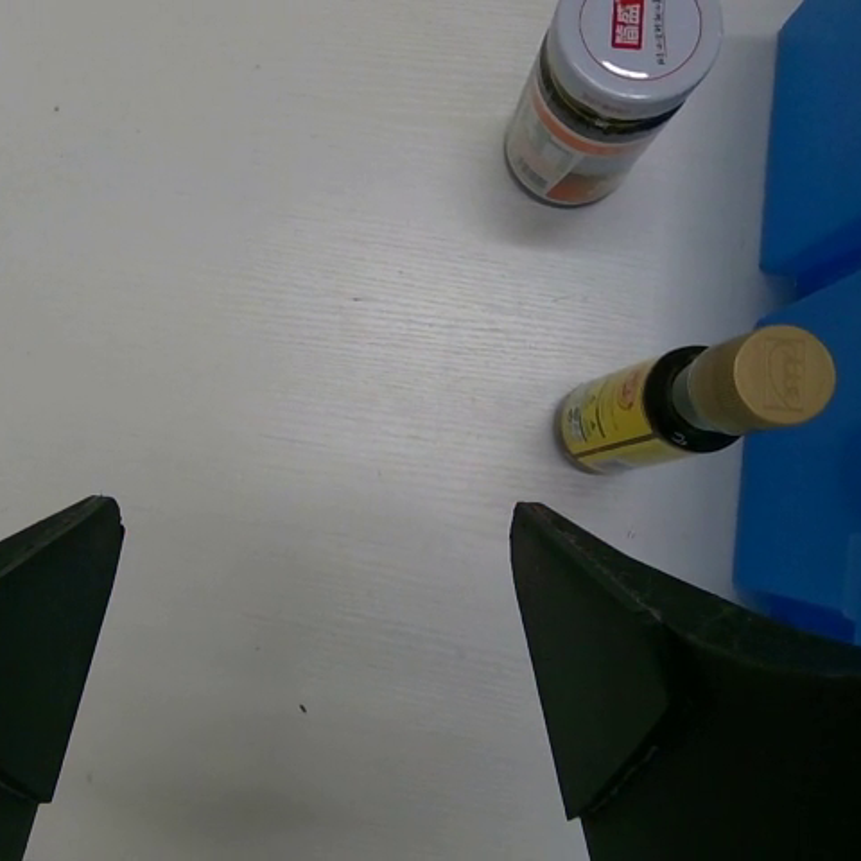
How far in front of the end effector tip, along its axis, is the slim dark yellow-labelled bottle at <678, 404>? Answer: 68 millimetres
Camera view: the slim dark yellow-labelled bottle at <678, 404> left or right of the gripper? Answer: right
